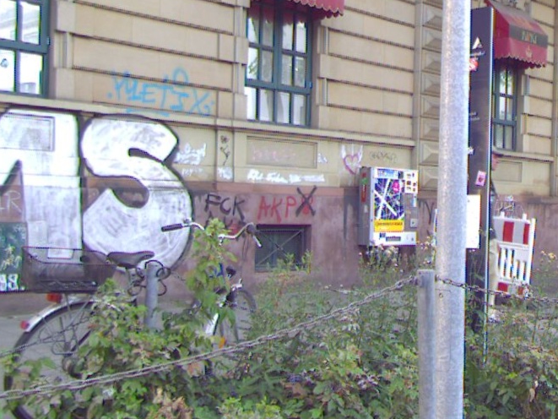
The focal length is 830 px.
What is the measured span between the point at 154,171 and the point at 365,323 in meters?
4.37

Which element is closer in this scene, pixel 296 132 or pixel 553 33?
pixel 296 132

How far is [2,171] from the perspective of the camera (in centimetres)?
824

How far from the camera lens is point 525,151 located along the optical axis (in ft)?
45.5

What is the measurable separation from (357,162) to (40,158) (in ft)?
14.0

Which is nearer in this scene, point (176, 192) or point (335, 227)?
point (176, 192)

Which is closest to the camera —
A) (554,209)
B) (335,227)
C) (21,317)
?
(21,317)

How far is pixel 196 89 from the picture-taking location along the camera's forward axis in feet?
31.7

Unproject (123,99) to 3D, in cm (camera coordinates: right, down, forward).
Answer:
(-161, -112, 912)

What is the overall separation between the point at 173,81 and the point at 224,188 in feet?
4.28

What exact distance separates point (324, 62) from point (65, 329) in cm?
710

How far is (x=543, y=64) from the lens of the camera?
1436cm

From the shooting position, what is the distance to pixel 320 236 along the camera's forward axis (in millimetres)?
10838

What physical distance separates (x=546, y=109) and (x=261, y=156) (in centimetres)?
662

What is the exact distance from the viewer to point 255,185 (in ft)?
33.2

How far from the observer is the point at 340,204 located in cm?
1111

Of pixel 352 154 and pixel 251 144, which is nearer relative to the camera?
pixel 251 144

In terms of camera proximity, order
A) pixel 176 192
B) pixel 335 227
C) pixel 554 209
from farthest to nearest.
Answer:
1. pixel 554 209
2. pixel 335 227
3. pixel 176 192

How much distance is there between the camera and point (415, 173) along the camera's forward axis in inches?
475

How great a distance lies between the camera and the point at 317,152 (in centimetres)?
1085

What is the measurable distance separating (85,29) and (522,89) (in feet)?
26.1

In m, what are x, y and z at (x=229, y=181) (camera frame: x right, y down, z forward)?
(-0.55, -0.32, 9.91)

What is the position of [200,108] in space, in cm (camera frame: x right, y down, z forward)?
(-87, -111, 974)
